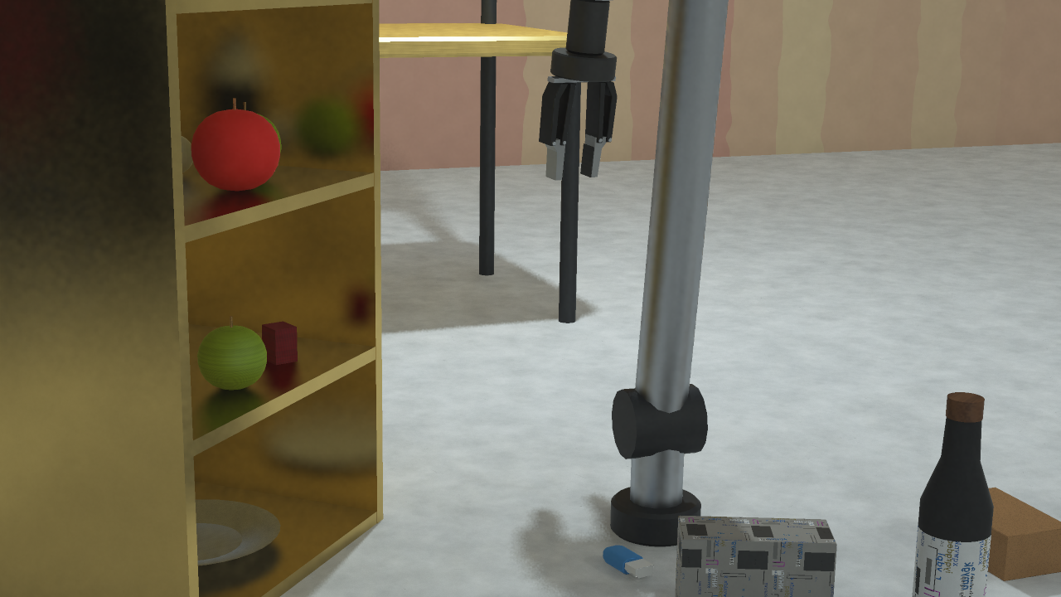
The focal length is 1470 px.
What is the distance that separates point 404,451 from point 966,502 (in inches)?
29.58

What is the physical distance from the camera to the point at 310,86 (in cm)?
146.2

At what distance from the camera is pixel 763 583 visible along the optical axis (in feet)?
4.289

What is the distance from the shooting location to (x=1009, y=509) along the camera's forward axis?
1.480 meters

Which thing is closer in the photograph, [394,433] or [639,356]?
[639,356]

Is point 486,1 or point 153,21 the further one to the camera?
point 486,1

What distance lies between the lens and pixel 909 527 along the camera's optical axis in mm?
1552

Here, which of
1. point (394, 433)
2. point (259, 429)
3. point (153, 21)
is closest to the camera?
point (153, 21)

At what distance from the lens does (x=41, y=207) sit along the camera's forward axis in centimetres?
119.2

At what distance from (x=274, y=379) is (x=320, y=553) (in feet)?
0.601

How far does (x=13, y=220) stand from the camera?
1.205m

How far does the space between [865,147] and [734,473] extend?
305.5 centimetres

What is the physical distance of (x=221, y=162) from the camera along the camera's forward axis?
1.294m

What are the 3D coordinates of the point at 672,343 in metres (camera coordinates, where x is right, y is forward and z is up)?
(0.140, 1.446, -0.044)

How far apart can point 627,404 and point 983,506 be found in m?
0.390

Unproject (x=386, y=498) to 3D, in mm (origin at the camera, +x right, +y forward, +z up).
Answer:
(-158, 1610, -219)

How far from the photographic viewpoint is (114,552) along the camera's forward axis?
1239mm

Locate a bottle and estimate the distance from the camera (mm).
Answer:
[956,510], 1214 mm
